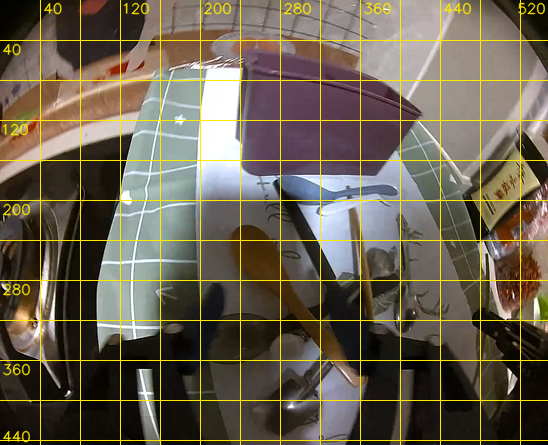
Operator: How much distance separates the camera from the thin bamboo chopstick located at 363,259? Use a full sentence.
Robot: The thin bamboo chopstick located at 363,259 sits 0.16 metres from the camera.
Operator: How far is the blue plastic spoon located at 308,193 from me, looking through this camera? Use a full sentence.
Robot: The blue plastic spoon located at 308,193 has a depth from the camera of 0.19 metres.
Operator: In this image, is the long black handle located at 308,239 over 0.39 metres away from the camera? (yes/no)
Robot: no
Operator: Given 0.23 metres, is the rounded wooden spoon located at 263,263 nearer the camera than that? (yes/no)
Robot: yes
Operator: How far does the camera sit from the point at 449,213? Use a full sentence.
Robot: The estimated depth of the point at 449,213 from the camera is 0.24 metres.
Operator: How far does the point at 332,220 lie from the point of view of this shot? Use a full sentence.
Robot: The depth at the point at 332,220 is 0.19 metres.
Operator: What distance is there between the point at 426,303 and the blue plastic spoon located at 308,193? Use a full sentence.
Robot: A string stretched from the point at 426,303 to the blue plastic spoon located at 308,193 would measure 0.17 metres.
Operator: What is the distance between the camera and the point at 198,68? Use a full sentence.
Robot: Relative to the camera, the point at 198,68 sits at a depth of 0.21 metres.
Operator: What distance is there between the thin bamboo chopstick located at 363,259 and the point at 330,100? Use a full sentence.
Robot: The estimated distance from the point at 330,100 to the thin bamboo chopstick located at 363,259 is 0.13 metres.
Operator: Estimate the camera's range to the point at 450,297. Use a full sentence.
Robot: The point at 450,297 has a depth from the camera of 0.18 metres.
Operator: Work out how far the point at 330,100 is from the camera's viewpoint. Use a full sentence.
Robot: The depth of the point at 330,100 is 0.14 metres.
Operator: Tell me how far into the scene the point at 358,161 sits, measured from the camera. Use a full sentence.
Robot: The point at 358,161 is at a depth of 0.21 metres.
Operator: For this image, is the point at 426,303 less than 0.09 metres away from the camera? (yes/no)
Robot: no
